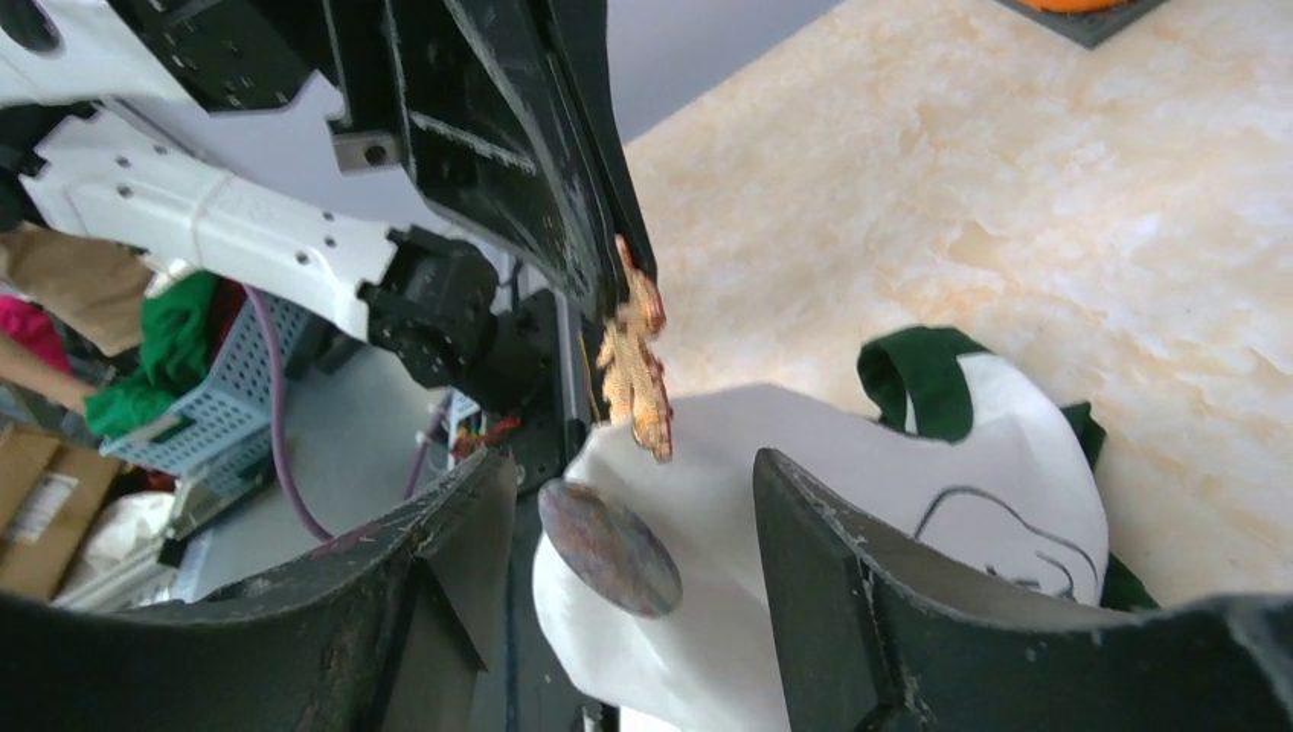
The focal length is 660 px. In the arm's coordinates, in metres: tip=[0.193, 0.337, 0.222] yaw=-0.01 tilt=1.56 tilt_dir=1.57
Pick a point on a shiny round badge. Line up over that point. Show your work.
Shiny round badge: at (604, 540)
Where the gripper would land: (629, 461)
Offset right in the picture ≈ -0.009 m
Offset up in the picture ≈ -0.015 m
Picture right, in the arm's axes = (cos(yaw), sin(yaw)) = (cos(-0.01), sin(-0.01)) = (1.000, -0.010)
Picture up, in the arm's axes = (-sin(yaw), cos(yaw)) = (0.010, 1.000)
Move = offset right × picture right + offset up × picture up = -0.009 × (1.000, -0.010) + (-0.015) × (0.010, 1.000) = (-0.009, -0.015) m
Goal = tip + move = (0.193, 0.337) + (-0.009, -0.015) = (0.184, 0.322) m
Distance to move = √((-0.009)² + (-0.015)²) = 0.017 m
Lined up to begin with (within 0.02 m)? 0.017 < 0.02, so yes
